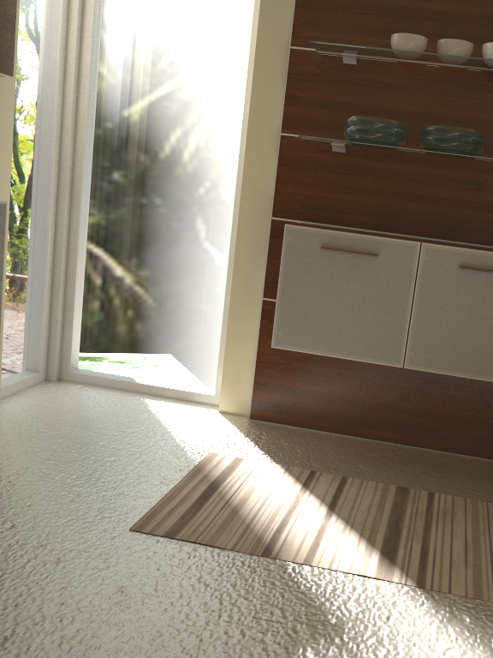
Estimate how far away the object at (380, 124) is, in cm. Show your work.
Opposite edges: (346, 121), (407, 127)
Actual size: about 28.1 cm
Apparent size = sqrt((407 - 346)^2 + (127 - 121)^2) = 61 px
Focal length: about 760 px
Depth = focal length * actual size / apparent size = 760 * 28.1 / 61 = 350.1 cm
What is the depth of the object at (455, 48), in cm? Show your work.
Opposite edges: (436, 46), (473, 48)
Actual size: about 16.5 cm
Apparent size = sqrt((473 - 436)^2 + (48 - 46)^2) = 37 px
Depth = focal length * actual size / apparent size = 760 * 16.5 / 37 = 338.9 cm
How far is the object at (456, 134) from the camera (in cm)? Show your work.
Opposite edges: (421, 130), (484, 134)
Actual size: about 28.2 cm
Apparent size = sqrt((484 - 421)^2 + (134 - 130)^2) = 63 px
Depth = focal length * actual size / apparent size = 760 * 28.2 / 63 = 340.2 cm
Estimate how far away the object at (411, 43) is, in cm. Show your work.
Opposite edges: (390, 40), (426, 43)
Actual size: about 16.2 cm
Apparent size = sqrt((426 - 390)^2 + (43 - 40)^2) = 36 px
Depth = focal length * actual size / apparent size = 760 * 16.2 / 36 = 342.0 cm
